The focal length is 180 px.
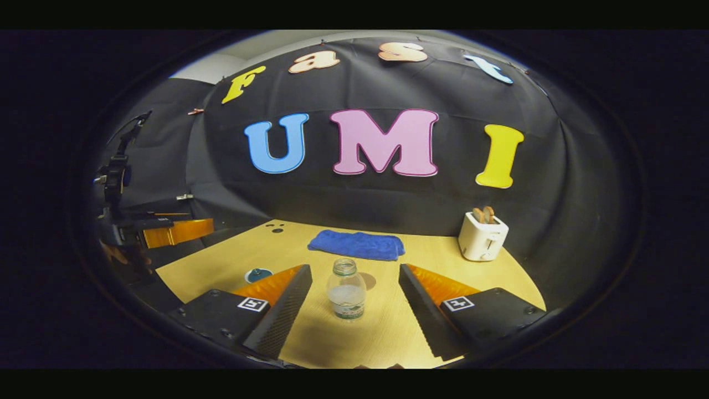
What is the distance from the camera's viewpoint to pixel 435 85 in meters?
0.432

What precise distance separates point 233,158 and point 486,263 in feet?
4.124

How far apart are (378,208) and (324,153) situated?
328mm

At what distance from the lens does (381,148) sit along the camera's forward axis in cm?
58.9

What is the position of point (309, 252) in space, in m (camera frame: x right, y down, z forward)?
(-0.168, 0.205, 0.613)

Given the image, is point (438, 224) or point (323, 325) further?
point (438, 224)

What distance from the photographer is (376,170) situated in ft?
2.074

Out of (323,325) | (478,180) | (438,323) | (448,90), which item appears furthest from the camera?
(478,180)

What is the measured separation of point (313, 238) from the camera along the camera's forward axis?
0.720m

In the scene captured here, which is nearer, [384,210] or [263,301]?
[263,301]

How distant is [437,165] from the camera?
0.569m

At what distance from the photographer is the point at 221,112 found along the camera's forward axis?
1.774 ft

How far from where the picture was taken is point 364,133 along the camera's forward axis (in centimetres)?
57.5

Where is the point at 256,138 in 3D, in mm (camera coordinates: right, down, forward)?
(-442, -333, 650)

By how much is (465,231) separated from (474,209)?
0.105m

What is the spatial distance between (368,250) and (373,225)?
17.7 cm

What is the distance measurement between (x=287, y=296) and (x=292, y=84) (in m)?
0.781

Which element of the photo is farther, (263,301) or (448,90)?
(448,90)

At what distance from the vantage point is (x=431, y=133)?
522mm

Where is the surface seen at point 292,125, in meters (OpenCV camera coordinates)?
(-0.251, -0.352, 0.604)

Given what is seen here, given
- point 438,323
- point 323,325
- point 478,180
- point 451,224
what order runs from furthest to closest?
1. point 451,224
2. point 478,180
3. point 323,325
4. point 438,323

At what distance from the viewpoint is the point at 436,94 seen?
448 millimetres

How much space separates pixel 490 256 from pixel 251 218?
1.145 metres
